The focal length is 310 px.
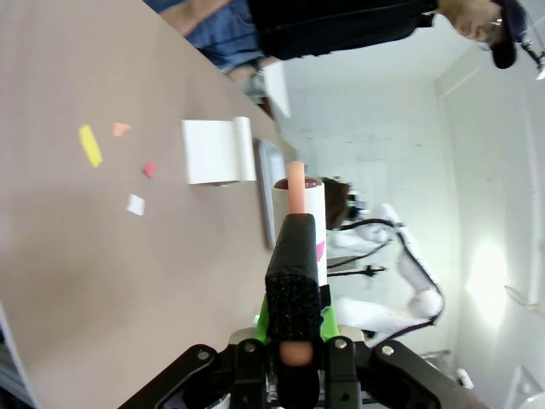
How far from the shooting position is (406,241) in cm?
119.3

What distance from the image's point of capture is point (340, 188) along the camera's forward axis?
1.007 metres

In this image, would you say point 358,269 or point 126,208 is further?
point 358,269

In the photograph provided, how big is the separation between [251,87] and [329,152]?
2.585m

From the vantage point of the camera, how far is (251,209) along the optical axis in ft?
2.626

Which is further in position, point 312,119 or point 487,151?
point 312,119

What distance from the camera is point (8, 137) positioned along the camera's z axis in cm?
16.8

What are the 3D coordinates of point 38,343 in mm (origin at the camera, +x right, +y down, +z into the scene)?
(-183, 105, 176)

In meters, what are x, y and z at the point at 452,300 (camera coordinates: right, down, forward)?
(2.404, 1.218, 3.532)

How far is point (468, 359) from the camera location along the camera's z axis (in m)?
2.899

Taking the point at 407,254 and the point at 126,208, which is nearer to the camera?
the point at 126,208

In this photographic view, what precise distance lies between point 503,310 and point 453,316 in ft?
4.693

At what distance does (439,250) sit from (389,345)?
4093mm

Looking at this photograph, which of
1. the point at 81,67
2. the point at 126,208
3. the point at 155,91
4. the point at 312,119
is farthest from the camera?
the point at 312,119

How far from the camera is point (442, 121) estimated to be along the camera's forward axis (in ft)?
11.344

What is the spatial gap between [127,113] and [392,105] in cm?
393.8

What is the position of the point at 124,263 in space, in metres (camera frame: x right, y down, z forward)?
(-0.158, 0.059, 0.303)

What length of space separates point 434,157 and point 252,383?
408.8 cm

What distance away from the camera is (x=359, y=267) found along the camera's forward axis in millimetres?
2782

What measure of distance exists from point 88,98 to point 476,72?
324.5cm

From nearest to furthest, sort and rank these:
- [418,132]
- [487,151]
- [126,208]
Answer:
[126,208] → [487,151] → [418,132]

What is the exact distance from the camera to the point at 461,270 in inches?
129.60

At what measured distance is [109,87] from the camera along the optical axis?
0.290 m
